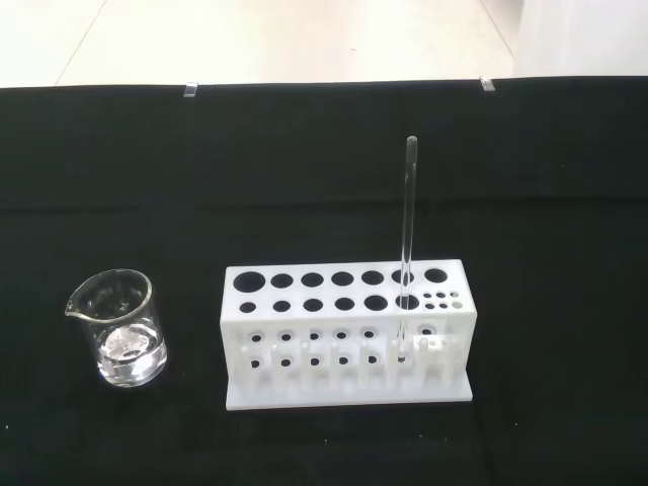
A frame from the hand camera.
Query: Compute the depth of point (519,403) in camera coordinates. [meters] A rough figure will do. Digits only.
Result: 0.58
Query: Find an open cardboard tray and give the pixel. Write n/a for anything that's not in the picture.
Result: n/a
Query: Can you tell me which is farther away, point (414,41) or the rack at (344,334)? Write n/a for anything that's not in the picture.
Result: point (414,41)
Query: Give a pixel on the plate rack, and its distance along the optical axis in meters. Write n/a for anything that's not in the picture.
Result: n/a
